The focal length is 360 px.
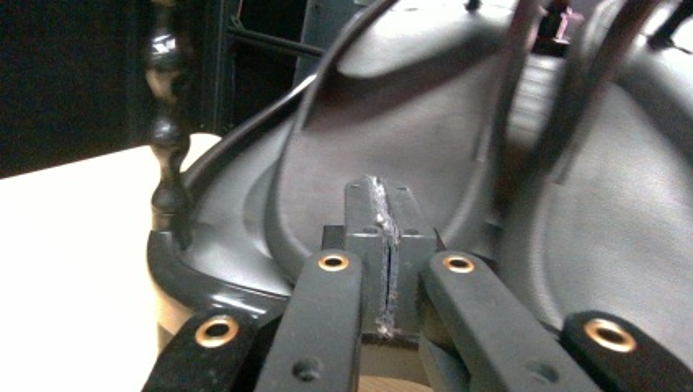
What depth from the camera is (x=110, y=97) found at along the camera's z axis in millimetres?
1201

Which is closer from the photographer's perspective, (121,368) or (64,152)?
(121,368)

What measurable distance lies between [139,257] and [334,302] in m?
0.287

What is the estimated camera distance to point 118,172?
409 mm

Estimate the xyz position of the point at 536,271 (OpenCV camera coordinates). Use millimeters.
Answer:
(76, 31, 142)

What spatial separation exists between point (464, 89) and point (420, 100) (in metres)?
0.024

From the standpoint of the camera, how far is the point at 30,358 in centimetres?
20.0

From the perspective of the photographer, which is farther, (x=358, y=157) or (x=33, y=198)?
(x=33, y=198)

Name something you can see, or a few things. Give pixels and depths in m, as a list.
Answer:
- shoe (425, 155): 0.152 m

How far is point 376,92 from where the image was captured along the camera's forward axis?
177mm

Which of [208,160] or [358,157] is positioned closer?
[358,157]

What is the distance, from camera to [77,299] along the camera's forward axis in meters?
0.241

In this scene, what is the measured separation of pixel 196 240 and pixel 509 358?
129 millimetres

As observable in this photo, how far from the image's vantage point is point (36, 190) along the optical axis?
0.347 m

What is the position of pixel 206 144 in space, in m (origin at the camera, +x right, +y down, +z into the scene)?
(-0.211, -0.078, 0.539)

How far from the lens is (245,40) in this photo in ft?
4.053

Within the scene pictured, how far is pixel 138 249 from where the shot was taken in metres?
0.298

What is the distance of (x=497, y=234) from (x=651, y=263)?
0.061m
